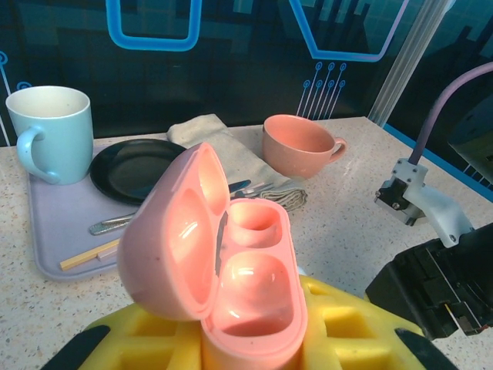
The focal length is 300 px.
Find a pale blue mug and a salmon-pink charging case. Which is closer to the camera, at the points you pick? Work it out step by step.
Pale blue mug: pixel (65, 152), depth: about 35.3 cm
Salmon-pink charging case: pixel (239, 285), depth: about 6.9 cm
Compare the depths: 6.9 < 35.3
Closer to the camera: salmon-pink charging case
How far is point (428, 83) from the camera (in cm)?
70.6
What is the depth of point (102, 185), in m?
0.38
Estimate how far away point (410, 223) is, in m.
0.26
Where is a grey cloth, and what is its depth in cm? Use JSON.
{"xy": [242, 165], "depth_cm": 46.7}
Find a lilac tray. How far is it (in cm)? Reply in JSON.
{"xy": [64, 210], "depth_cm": 35.7}
